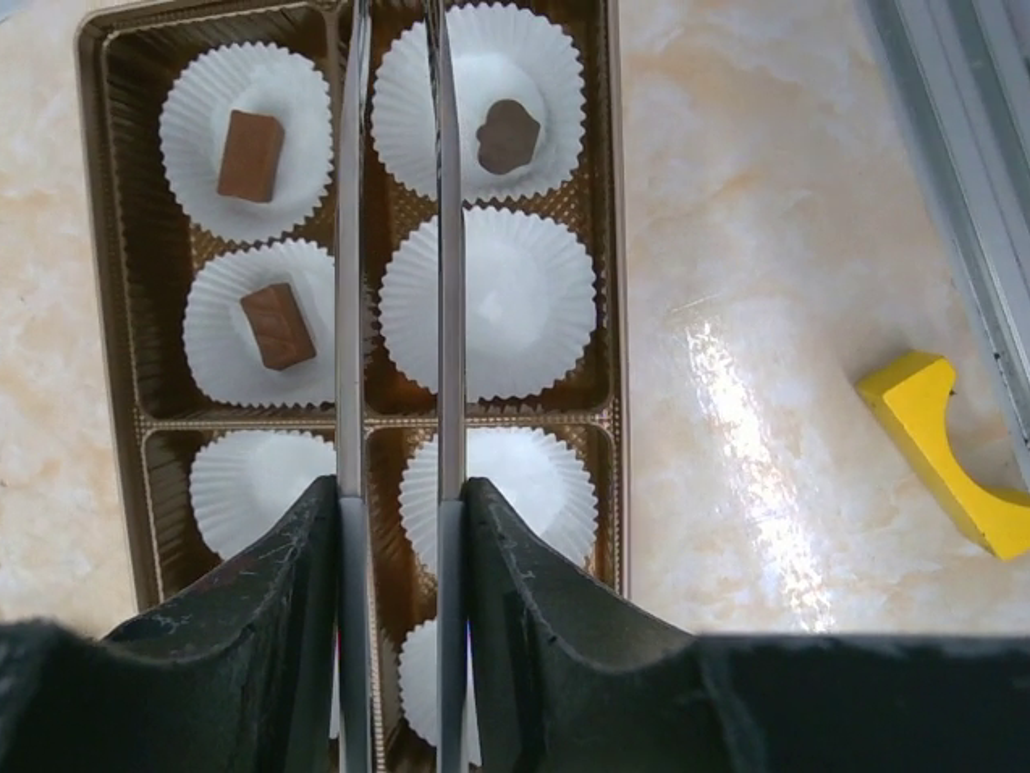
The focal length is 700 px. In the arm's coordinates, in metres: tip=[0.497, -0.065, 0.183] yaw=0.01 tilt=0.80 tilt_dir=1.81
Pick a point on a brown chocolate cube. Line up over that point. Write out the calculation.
Brown chocolate cube: at (251, 154)
Where the gripper would land: (487, 418)
Error right in the picture: about -0.105 m
Error up in the picture: about 0.107 m
Picture right, in the arm's axes = (cos(yaw), sin(yaw)) = (cos(0.01), sin(0.01)) = (1.000, 0.010)
Picture up, in the arm's axes = (-sin(yaw), cos(yaw)) = (-0.010, 1.000)
Move = error right * picture right + error up * picture up = -0.105 * (1.000, 0.010) + 0.107 * (-0.010, 1.000) = (-0.106, 0.106) m
Goal = tip + move = (0.497, -0.065) + (-0.106, 0.106) = (0.391, 0.041) m
Distance to move = sqrt((-0.106)^2 + 0.106^2) = 0.150 m
Already lined up (within 0.02 m)? 0.150 >= 0.02, so no
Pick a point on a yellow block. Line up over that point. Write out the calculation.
Yellow block: at (1003, 518)
Where the gripper would land: (487, 418)
Error right in the picture: about 0.184 m
Error up in the picture: about -0.033 m
Picture right, in the arm's axes = (cos(yaw), sin(yaw)) = (cos(0.01), sin(0.01)) = (1.000, 0.010)
Picture up, in the arm's axes = (-sin(yaw), cos(yaw)) = (-0.010, 1.000)
Move = error right * picture right + error up * picture up = 0.184 * (1.000, 0.010) + (-0.033) * (-0.010, 1.000) = (0.184, -0.031) m
Goal = tip + move = (0.497, -0.065) + (0.184, -0.031) = (0.681, -0.096) m
Distance to move = sqrt(0.184^2 + (-0.031)^2) = 0.187 m
Already lined up (within 0.02 m)? 0.187 >= 0.02, so no
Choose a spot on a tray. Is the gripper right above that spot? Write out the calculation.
Tray: at (141, 41)
Where the gripper would land: (487, 418)
Error right in the picture: about -0.136 m
Error up in the picture: about 0.145 m
Picture right, in the arm's axes = (cos(yaw), sin(yaw)) = (cos(0.01), sin(0.01)) = (1.000, 0.010)
Picture up, in the arm's axes = (-sin(yaw), cos(yaw)) = (-0.010, 1.000)
Move = error right * picture right + error up * picture up = -0.136 * (1.000, 0.010) + 0.145 * (-0.010, 1.000) = (-0.137, 0.144) m
Goal = tip + move = (0.497, -0.065) + (-0.137, 0.144) = (0.360, 0.079) m
Distance to move = sqrt((-0.137)^2 + 0.144^2) = 0.199 m
Lined up (within 0.02 m)? 0.199 >= 0.02, so no
